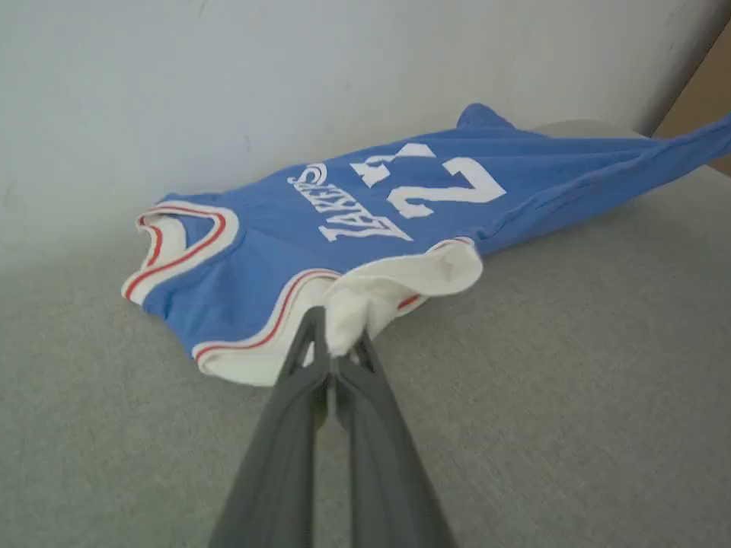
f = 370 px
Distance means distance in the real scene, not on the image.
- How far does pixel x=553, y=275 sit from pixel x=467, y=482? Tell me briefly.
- Roughly 14.8 cm in a straight line.
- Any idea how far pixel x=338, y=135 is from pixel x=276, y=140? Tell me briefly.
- I get 8.4 cm.
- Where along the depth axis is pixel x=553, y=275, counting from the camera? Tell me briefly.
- 25.5 cm from the camera.
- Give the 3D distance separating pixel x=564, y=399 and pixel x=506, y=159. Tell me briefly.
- That's roughly 22.4 cm.
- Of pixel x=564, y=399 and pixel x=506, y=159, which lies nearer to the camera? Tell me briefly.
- Pixel x=564, y=399 is closer to the camera.
